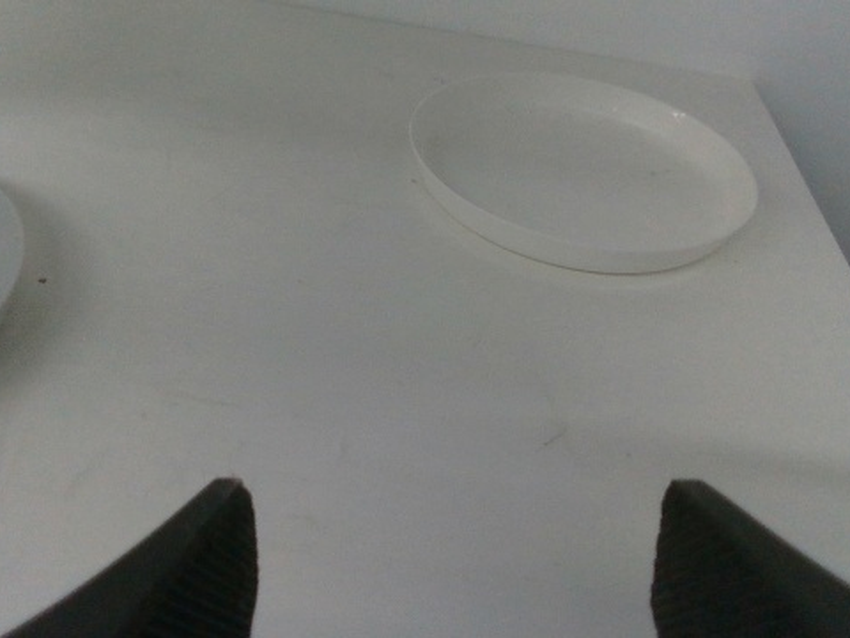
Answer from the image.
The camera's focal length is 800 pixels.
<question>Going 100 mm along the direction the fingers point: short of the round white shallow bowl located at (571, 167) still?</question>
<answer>Yep</answer>
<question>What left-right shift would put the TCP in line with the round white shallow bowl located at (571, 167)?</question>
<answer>Right by 78 mm</answer>
